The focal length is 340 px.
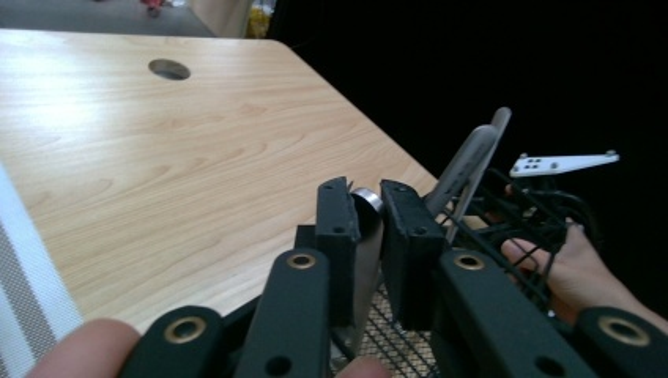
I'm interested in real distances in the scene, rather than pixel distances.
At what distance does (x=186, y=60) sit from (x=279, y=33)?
114.8 centimetres

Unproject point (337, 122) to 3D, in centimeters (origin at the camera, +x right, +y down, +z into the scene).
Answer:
(0.6, -9.9, 50.5)

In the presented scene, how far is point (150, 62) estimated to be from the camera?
427 mm

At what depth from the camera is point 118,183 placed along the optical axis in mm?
287

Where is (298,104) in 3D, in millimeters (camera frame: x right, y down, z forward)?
(-51, -122, 495)

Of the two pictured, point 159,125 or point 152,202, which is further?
point 159,125

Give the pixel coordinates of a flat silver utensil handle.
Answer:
(364,240)

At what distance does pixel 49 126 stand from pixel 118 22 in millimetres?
1824

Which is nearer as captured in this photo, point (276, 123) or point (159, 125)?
point (159, 125)

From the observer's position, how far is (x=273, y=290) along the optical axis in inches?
2.48

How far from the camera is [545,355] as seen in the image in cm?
4.9

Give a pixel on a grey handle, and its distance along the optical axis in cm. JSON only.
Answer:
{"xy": [467, 167], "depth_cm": 16.4}

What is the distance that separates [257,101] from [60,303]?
320 millimetres

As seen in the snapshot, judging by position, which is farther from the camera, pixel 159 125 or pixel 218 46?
pixel 218 46

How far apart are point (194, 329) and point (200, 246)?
23.3cm

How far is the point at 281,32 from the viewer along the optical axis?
4.890ft

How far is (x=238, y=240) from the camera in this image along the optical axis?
0.294 meters

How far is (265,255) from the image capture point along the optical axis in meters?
0.293

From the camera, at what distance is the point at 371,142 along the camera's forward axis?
19.61 inches
